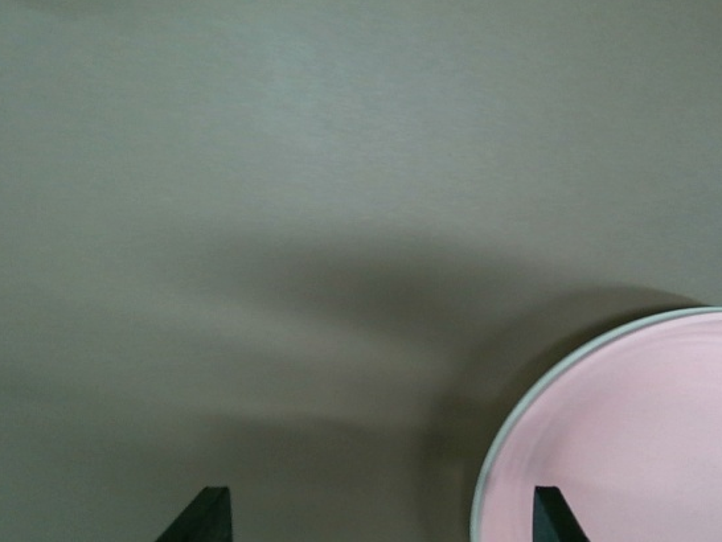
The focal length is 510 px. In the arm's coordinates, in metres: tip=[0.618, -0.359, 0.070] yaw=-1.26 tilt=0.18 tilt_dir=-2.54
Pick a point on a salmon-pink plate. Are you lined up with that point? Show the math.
Salmon-pink plate: at (682, 431)
Going straight down, the gripper lands at: (384, 401)
Error right in the image: about 0.135 m
Error up in the image: about -0.016 m
Image right, in the arm's axes = (cos(yaw), sin(yaw)) = (cos(-1.26), sin(-1.26)) = (0.306, -0.952)
Image up, in the arm's axes = (-sin(yaw), cos(yaw)) = (0.952, 0.306)
Move = error right * image right + error up * image up = 0.135 * (0.306, -0.952) + (-0.016) * (0.952, 0.306) = (0.026, -0.133) m
New position = tip + move = (0.618, -0.359) + (0.026, -0.133) = (0.644, -0.492) m
Distance to move = sqrt(0.026^2 + (-0.133)^2) = 0.136 m
Lined up (within 0.02 m)? 0.136 >= 0.02, so no
